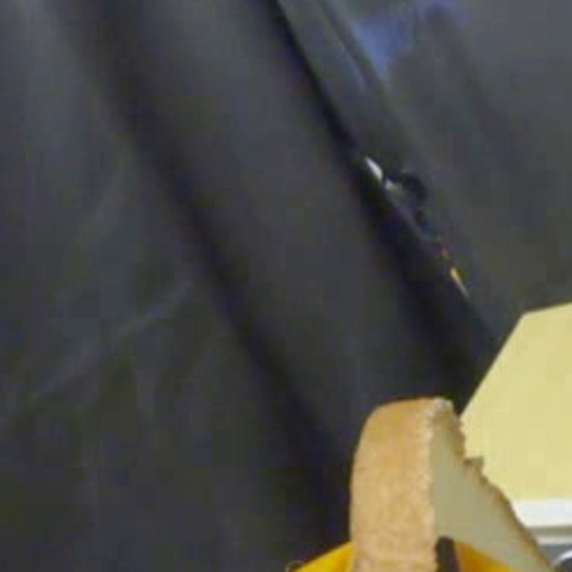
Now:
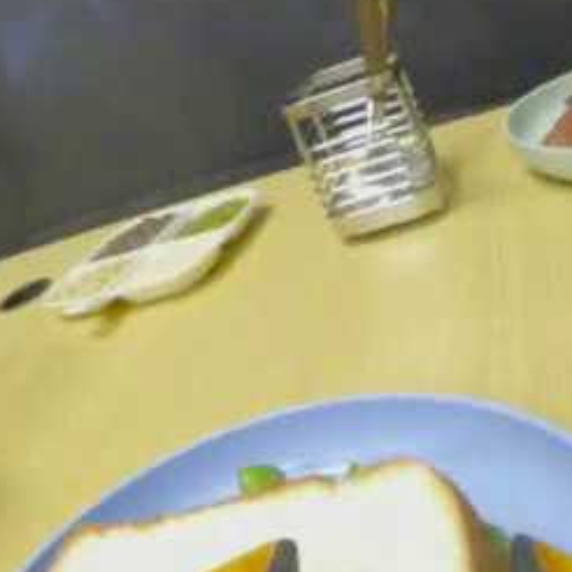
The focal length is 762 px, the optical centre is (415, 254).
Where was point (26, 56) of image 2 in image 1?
[542, 92]
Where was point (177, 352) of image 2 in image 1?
out of view
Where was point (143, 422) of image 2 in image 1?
out of view
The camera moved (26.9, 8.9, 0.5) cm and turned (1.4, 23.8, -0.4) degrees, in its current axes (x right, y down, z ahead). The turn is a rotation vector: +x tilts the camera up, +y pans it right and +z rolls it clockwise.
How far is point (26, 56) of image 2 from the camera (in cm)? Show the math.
Match in image 1: (542, 92)
Lens distortion: too large to triangulate
Estimated depth ≈ 81.7 cm
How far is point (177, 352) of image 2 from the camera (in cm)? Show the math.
Match in image 1: out of view, so can't triangulate
Estimated depth ≈ 42.1 cm
